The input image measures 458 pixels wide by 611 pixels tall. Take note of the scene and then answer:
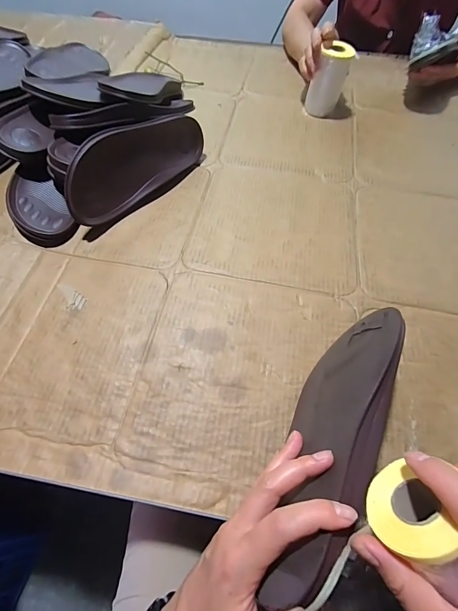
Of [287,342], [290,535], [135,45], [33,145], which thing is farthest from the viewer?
[135,45]

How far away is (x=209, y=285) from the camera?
1.303ft

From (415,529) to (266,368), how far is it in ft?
0.643

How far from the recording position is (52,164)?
1.395 ft

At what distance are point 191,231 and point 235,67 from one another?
550 mm

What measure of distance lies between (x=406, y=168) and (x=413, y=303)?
0.980 ft

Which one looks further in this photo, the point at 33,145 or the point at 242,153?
the point at 242,153

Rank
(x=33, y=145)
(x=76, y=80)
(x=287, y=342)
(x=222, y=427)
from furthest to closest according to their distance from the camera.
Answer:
(x=76, y=80)
(x=33, y=145)
(x=287, y=342)
(x=222, y=427)

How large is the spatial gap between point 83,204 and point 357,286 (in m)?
0.375

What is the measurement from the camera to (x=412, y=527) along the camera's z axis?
0.170 meters

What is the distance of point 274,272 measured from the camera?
412 mm

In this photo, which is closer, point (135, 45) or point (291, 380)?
point (291, 380)

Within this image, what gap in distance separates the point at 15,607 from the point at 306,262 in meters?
1.151

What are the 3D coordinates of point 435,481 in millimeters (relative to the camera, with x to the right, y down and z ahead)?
(110, 93, 165)

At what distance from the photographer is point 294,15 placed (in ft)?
2.460

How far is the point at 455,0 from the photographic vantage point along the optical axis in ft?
2.414

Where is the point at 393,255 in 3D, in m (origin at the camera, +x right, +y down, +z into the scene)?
(0.232, -0.071, 0.438)

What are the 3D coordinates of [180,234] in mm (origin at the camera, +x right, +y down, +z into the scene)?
(-69, -102, 446)

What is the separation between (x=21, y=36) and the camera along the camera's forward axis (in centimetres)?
69.8

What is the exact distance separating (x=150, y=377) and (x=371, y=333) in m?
0.234

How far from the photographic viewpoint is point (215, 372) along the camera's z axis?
1.123 feet

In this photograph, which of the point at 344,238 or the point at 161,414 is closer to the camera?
the point at 161,414

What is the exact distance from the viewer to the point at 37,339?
14.16 inches
